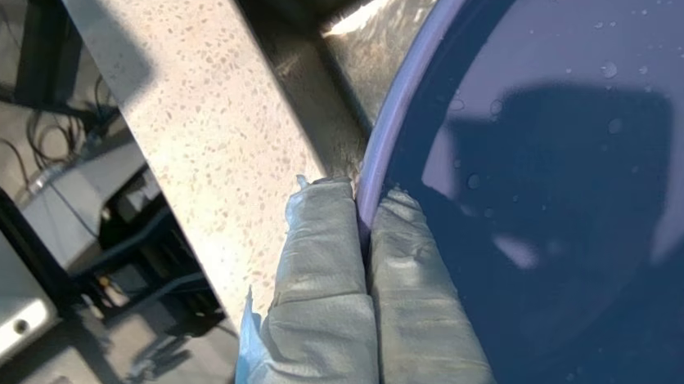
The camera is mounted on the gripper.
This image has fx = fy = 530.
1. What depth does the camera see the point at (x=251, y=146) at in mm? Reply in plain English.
Roughly 321 mm from the viewpoint.
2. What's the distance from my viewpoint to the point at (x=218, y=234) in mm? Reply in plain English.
Around 327 mm.
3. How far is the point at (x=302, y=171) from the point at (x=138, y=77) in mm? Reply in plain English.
121 mm or so.
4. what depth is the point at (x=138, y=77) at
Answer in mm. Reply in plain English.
It's 330 mm away.
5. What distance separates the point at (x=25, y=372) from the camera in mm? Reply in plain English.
Approximately 360 mm.
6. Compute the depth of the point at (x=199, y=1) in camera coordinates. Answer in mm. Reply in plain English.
The camera is 322 mm from the point at (x=199, y=1).
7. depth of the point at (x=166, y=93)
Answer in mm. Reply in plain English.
I'd estimate 328 mm.
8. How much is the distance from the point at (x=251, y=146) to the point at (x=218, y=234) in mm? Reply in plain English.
roughly 59 mm
